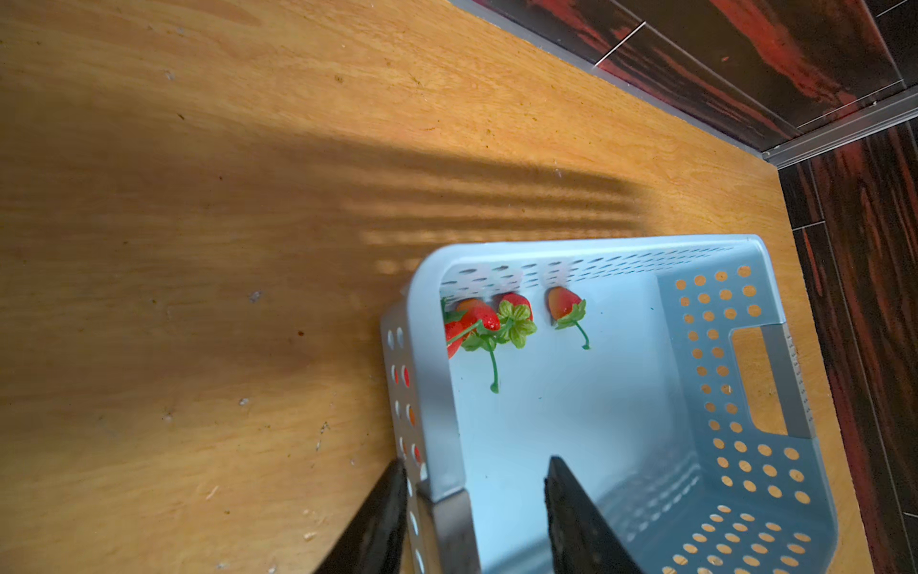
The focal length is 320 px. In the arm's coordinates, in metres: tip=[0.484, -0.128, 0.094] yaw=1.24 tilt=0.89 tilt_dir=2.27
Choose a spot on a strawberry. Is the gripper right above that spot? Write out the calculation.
Strawberry: at (565, 305)
Where the gripper would land: (465, 470)
Gap right in the image ≈ 0.119 m
Gap up in the image ≈ 0.070 m
Image right, in the arm's axes = (cos(yaw), sin(yaw)) = (cos(1.24), sin(1.24)) = (0.325, 0.946)
Image up, in the arm's axes = (-sin(yaw), cos(yaw)) = (-0.946, 0.325)
Move = gap right × image right + gap up × image up = 0.119 × (0.325, 0.946) + 0.070 × (-0.946, 0.325) = (-0.028, 0.135) m
Target = tip + move = (0.484, -0.128) + (-0.028, 0.135) = (0.456, 0.007) m
Length of the move = √((-0.028)² + 0.135²) = 0.138 m
Lined up (within 0.02 m)? 0.138 ≥ 0.02, so no
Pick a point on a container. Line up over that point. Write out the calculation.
Container: at (712, 497)
Where the gripper would land: (465, 470)
Gap right in the image ≈ 0.287 m
Gap up in the image ≈ -0.066 m
Image right, in the arm's axes = (cos(yaw), sin(yaw)) = (cos(1.24), sin(1.24)) = (0.325, 0.946)
Image up, in the arm's axes = (-sin(yaw), cos(yaw)) = (-0.946, 0.325)
Move = gap right × image right + gap up × image up = 0.287 × (0.325, 0.946) + (-0.066) × (-0.946, 0.325) = (0.156, 0.250) m
Target = tip + move = (0.484, -0.128) + (0.156, 0.250) = (0.640, 0.122) m
Length of the move = √(0.156² + 0.250²) = 0.295 m
Lined up to begin with (within 0.02 m)? 0.295 ≥ 0.02, so no
